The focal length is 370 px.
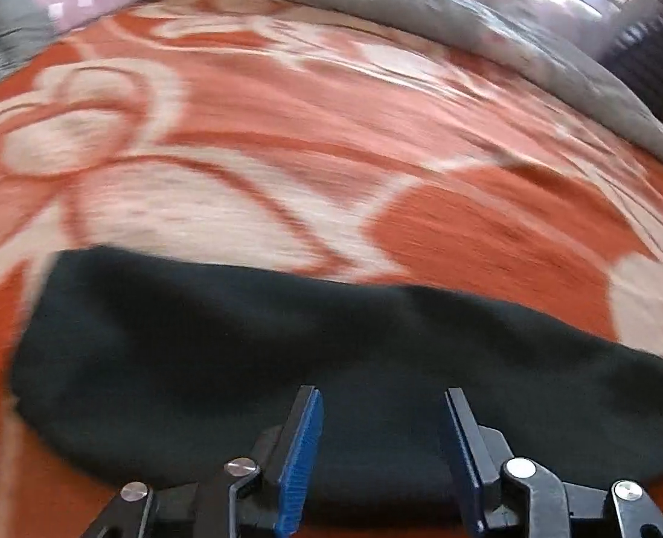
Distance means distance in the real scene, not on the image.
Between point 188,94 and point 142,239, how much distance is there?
271 mm

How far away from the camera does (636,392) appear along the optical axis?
0.23m

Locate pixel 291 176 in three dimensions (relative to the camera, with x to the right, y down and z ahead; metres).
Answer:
(-0.041, -0.093, 0.365)

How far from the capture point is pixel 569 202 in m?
0.47

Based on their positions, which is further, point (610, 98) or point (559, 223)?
point (610, 98)

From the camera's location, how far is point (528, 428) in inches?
8.31

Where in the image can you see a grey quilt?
(449,17)

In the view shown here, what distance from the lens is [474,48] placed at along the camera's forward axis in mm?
846

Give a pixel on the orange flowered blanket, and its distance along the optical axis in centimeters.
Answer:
(449,186), 41.3 centimeters

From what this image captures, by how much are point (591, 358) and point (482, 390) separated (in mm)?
126

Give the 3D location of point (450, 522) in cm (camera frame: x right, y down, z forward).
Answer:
(6.7, 15.1, 17.6)

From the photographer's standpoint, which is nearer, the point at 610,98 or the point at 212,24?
the point at 212,24

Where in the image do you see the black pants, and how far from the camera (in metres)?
(328,379), 0.213 metres

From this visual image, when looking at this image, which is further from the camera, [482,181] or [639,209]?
[639,209]

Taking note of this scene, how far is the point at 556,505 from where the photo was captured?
52 mm

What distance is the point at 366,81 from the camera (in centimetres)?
56.9

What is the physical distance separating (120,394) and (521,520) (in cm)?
20.2

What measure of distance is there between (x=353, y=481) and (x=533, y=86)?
109.9 centimetres

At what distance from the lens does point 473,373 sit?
23.2 cm

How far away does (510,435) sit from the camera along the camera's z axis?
0.20 m
